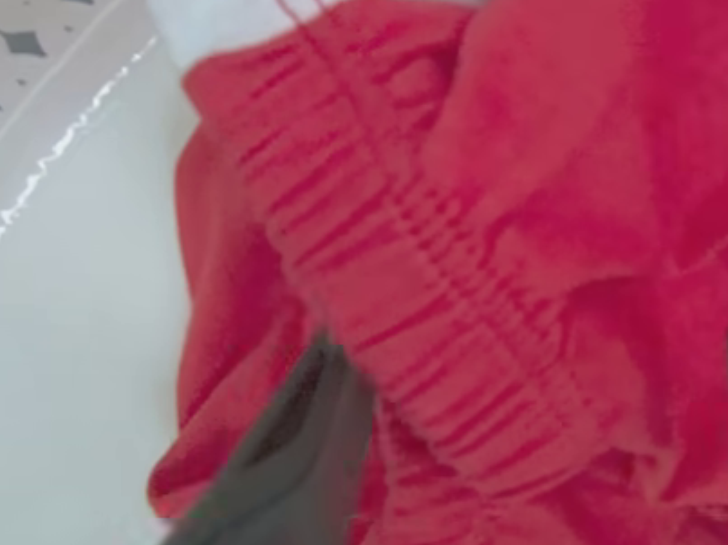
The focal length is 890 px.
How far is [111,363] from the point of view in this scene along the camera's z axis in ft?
0.754

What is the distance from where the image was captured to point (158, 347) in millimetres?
227

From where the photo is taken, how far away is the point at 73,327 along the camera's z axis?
0.754ft

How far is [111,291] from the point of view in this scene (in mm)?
228

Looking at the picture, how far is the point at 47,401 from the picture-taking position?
23.2cm
